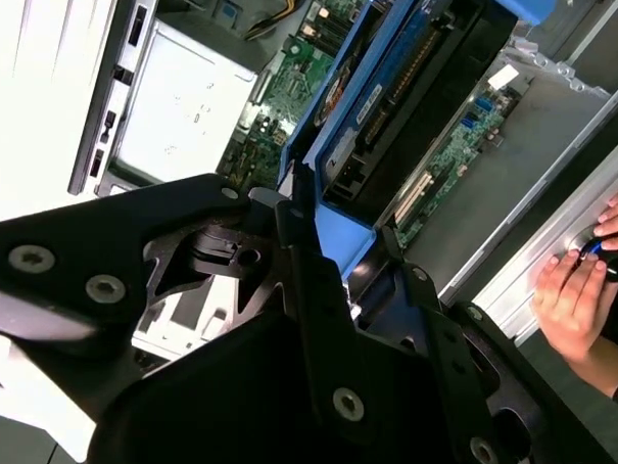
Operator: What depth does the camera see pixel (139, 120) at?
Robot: 31.3cm.
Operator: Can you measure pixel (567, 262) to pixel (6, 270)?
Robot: 61.8cm.
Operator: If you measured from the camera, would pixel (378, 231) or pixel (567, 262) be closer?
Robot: Pixel (378, 231).
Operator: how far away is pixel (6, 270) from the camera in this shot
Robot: 6.2cm.
